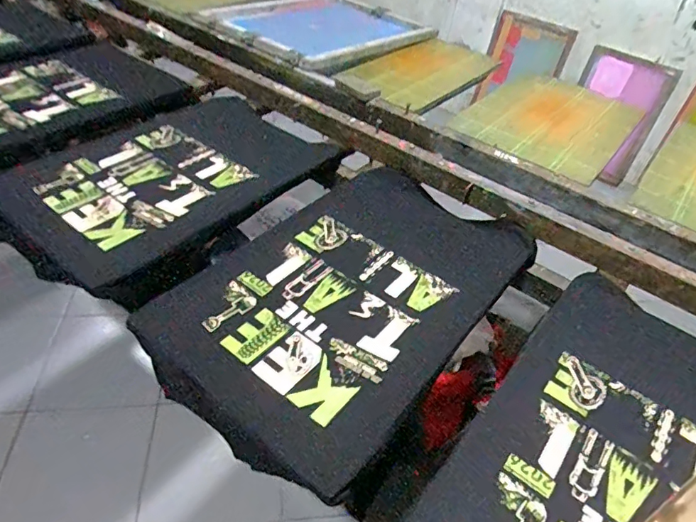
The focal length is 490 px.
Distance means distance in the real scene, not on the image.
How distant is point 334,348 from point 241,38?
1.101 meters

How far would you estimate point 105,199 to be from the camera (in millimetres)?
907

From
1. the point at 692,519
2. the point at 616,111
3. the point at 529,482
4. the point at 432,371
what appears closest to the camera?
the point at 692,519

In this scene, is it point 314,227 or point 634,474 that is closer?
point 634,474

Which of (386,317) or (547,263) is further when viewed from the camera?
(547,263)

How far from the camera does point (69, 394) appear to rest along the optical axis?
1664 mm

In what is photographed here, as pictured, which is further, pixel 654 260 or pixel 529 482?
pixel 654 260

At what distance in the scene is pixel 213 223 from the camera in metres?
0.941

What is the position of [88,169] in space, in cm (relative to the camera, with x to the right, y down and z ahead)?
(-51.9, -18.3, 97.4)

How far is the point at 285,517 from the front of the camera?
1.389 metres

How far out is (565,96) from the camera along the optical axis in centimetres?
148.9

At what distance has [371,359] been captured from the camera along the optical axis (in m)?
0.716

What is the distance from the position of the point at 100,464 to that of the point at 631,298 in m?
1.575

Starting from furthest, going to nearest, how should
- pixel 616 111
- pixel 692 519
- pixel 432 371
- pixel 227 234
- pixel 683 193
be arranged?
pixel 616 111 > pixel 683 193 > pixel 227 234 > pixel 432 371 > pixel 692 519

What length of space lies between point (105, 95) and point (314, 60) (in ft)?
1.831

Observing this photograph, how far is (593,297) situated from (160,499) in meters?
1.338

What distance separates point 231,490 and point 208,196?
3.141 ft

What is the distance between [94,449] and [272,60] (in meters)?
1.368

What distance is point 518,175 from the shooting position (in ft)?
3.612

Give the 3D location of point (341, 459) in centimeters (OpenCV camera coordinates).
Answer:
(-0.8, 25.0, 61.1)

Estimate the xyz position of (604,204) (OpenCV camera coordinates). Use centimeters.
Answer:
(54.5, -11.9, 103.9)

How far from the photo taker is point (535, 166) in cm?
110.0

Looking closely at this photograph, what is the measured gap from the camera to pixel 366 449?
621 mm
